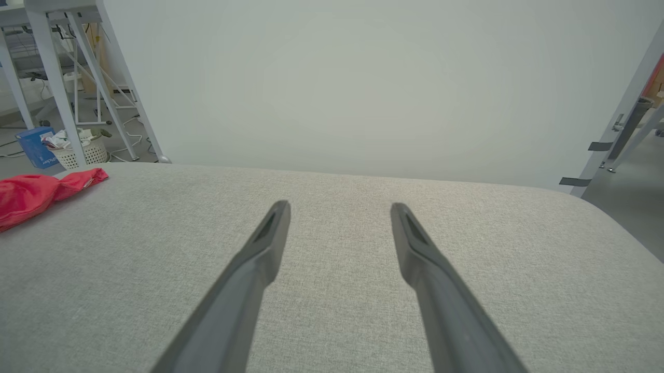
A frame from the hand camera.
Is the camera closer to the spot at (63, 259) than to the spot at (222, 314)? no
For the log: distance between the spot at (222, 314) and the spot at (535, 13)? 63.1 centimeters
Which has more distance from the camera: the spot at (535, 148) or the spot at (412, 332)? the spot at (535, 148)
